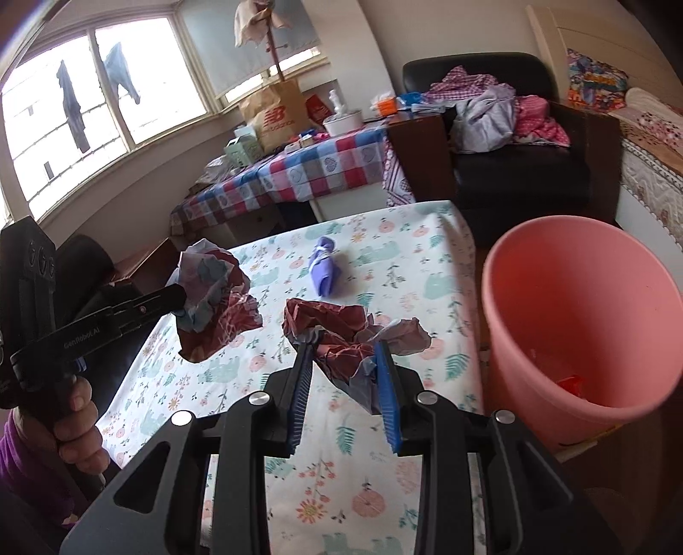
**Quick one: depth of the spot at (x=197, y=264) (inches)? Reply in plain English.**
From where the picture was taken, the spot at (x=197, y=264) is about 7.3 inches away.

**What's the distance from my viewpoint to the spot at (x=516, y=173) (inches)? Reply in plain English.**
The spot at (x=516, y=173) has a depth from the camera of 26.8 inches.

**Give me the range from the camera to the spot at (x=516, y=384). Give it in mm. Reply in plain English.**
The spot at (x=516, y=384) sits 150 millimeters from the camera.

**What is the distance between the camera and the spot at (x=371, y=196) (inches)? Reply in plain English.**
The spot at (x=371, y=196) appears at a camera distance of 38.6 inches.

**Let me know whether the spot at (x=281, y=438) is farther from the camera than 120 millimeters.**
No

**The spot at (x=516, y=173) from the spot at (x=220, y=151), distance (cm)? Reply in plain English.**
A string stretched from the spot at (x=516, y=173) to the spot at (x=220, y=151) would measure 182.7 centimeters.

